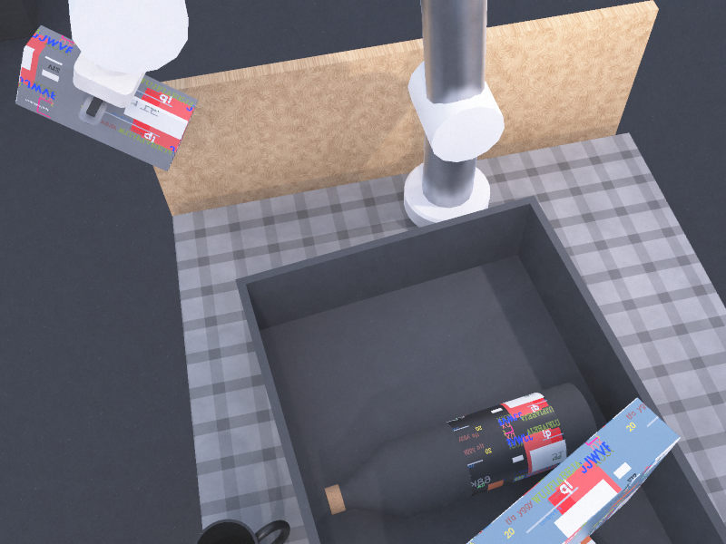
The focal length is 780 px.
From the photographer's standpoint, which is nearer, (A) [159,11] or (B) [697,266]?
(A) [159,11]

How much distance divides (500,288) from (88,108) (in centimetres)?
58.2

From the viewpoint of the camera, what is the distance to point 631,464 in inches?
28.69

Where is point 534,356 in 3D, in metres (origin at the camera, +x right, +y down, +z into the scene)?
(0.223, 0.111, 1.017)

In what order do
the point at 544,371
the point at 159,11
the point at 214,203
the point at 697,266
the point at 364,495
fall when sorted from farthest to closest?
the point at 214,203, the point at 697,266, the point at 544,371, the point at 364,495, the point at 159,11

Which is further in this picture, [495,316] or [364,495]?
[495,316]

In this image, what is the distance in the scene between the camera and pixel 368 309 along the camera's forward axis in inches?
41.88

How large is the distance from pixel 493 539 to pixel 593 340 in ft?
1.076

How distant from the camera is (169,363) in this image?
1926 millimetres

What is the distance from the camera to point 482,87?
3.117 feet

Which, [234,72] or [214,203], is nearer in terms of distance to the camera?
[234,72]

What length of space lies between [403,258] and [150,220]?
4.355 ft

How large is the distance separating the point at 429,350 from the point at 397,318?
64 millimetres

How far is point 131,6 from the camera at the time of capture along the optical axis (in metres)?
0.632

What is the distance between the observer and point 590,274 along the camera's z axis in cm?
108.9

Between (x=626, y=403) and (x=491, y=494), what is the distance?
190 millimetres

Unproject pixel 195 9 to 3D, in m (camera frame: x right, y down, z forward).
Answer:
(-0.574, -0.901, 2.672)

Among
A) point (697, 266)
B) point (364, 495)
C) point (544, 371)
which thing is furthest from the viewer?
point (697, 266)

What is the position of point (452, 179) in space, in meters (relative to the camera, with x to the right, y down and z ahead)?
(0.122, -0.127, 1.062)

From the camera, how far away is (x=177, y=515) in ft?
5.636

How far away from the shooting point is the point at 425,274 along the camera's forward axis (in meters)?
1.069

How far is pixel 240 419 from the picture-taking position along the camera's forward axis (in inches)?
38.74

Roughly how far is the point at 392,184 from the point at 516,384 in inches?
14.58
